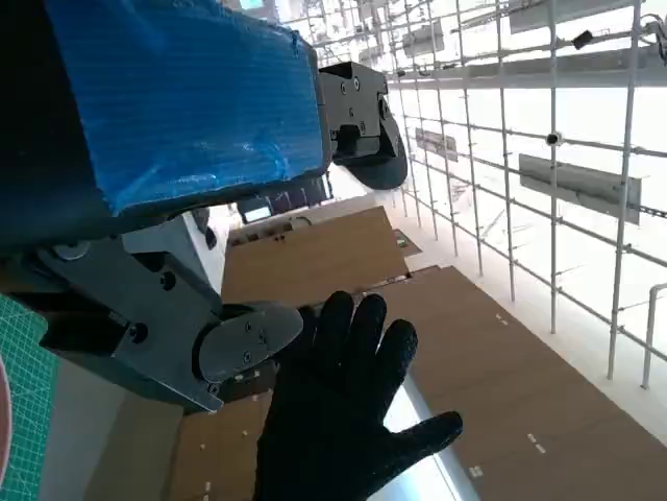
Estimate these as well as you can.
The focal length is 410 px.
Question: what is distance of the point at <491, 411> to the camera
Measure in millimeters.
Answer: The depth is 2167 mm.

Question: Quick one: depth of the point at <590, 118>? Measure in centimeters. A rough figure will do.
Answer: Its depth is about 264 cm.

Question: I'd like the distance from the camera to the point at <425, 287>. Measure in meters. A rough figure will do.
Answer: 3.31 m.

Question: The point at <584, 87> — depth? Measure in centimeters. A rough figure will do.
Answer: I'd estimate 258 cm.

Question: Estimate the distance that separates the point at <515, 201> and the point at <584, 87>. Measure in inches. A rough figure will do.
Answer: Somewhere around 46 in.

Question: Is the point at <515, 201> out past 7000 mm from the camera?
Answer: no

